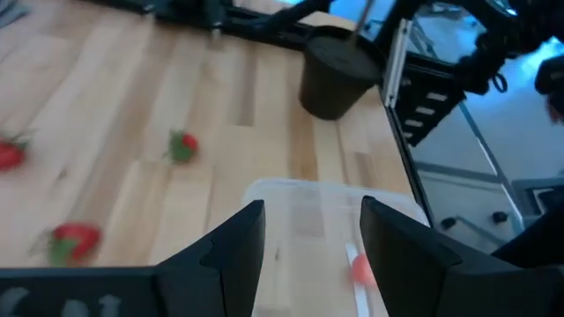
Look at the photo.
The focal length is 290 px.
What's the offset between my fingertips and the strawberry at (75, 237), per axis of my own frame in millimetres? 182 mm left, then 82 mm down, then 99 mm forward
